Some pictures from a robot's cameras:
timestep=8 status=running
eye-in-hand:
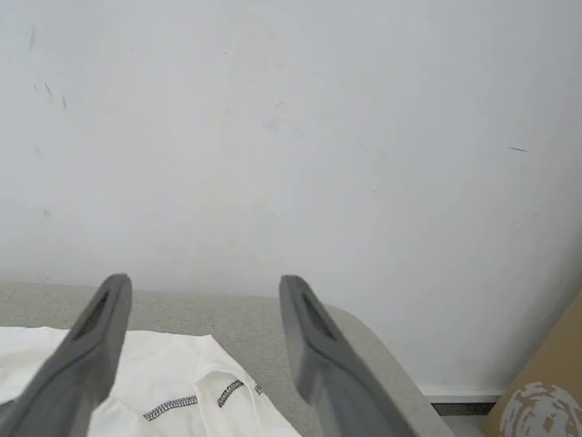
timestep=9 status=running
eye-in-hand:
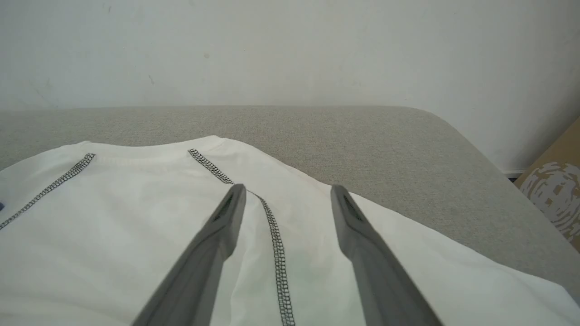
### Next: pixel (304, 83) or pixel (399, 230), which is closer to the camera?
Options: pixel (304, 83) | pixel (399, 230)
pixel (399, 230)

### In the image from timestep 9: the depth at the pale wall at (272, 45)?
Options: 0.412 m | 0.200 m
0.412 m

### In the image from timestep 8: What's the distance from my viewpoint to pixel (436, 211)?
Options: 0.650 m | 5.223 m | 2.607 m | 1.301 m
0.650 m

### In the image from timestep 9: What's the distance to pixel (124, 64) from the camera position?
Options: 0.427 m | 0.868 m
0.427 m

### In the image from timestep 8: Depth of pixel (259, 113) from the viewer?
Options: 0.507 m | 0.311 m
0.507 m

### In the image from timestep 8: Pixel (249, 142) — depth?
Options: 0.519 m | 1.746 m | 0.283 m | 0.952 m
0.519 m

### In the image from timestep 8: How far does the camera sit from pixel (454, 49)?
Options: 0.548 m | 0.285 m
0.548 m

